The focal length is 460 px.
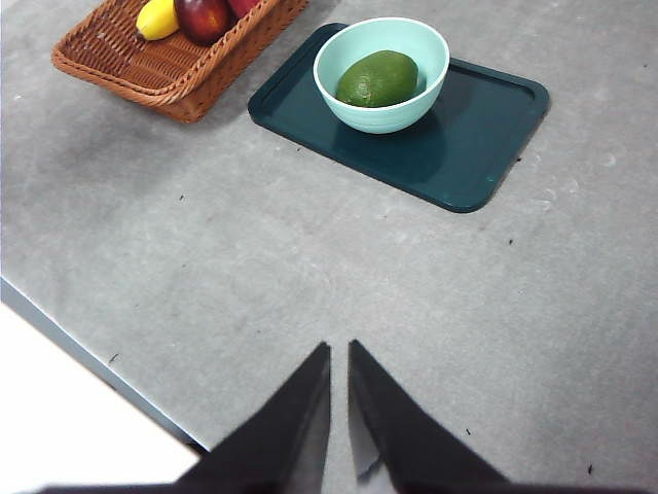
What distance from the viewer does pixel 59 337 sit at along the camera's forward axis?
39.1 centimetres

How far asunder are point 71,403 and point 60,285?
110mm

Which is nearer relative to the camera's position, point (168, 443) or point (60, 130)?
point (168, 443)

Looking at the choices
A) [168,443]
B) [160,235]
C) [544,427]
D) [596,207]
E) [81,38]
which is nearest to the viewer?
[544,427]

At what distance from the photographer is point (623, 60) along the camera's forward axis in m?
0.45

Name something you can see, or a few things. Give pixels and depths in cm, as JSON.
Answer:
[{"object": "dark green avocado", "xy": [378, 78], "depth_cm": 40.8}, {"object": "dark tray", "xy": [483, 144], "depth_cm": 41.9}, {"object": "yellow fruit", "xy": [156, 18], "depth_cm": 52.1}, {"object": "pale green bowl", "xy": [427, 64], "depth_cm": 42.8}]

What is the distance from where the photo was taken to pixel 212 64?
441 millimetres

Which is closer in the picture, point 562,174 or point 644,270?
point 644,270

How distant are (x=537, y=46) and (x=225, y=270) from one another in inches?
15.04

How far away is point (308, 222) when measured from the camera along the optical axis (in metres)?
0.41

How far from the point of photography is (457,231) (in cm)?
38.4

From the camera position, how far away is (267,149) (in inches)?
18.10

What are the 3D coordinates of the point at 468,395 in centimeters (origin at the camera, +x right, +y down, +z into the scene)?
(9.0, 10.3, 31.9)

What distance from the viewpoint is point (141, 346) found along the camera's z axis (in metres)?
0.37

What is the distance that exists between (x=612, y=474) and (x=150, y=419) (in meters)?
0.31

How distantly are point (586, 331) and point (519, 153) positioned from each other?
16.6cm

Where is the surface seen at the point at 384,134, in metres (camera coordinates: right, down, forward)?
(0.045, -0.107, 0.444)

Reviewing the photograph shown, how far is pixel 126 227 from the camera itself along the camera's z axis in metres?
0.43
